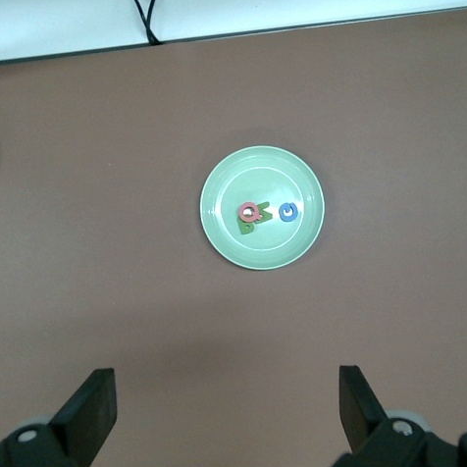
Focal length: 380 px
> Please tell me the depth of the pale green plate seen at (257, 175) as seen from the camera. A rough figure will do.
0.62 m from the camera.
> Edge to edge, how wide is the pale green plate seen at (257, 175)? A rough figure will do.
Something like 0.20 m.
